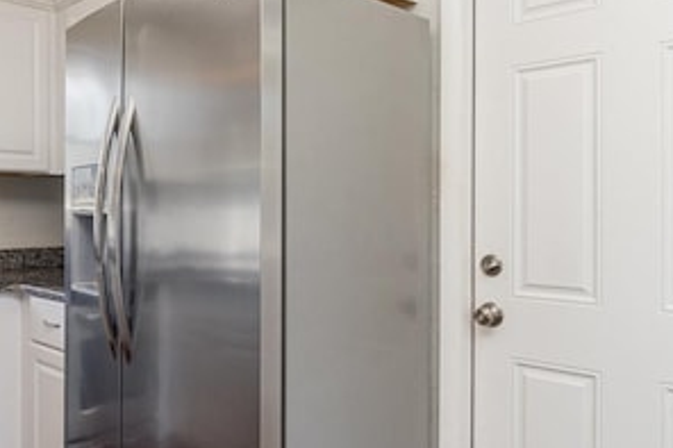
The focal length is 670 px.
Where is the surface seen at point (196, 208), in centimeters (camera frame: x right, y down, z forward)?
(-35, -4, 162)

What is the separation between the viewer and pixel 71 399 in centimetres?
206

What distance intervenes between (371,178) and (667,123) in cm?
71

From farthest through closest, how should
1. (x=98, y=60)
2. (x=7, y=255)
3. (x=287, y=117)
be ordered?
(x=7, y=255), (x=98, y=60), (x=287, y=117)

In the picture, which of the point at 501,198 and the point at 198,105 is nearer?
the point at 198,105

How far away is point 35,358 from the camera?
2.48 meters

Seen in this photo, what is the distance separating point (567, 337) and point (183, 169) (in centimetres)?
112

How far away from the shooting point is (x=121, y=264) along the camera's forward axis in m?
1.78

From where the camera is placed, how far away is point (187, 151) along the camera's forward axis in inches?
64.8

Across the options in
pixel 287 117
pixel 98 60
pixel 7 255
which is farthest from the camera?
pixel 7 255

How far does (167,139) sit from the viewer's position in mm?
1693

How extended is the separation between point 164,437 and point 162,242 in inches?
20.5

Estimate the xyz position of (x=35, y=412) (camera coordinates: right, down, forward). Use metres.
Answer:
(-1.20, 0.75, 2.50)

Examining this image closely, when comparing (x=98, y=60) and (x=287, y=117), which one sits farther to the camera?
(x=98, y=60)

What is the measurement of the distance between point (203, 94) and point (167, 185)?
26cm

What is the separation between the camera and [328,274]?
167cm

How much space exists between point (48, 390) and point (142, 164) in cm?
119

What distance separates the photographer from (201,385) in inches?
64.2

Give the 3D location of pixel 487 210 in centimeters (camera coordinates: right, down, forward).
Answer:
(42, -4, 204)

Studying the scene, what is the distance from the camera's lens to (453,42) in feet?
6.63

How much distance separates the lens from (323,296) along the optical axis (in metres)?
1.65

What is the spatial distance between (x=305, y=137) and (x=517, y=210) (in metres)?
0.71

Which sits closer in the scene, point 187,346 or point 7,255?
point 187,346
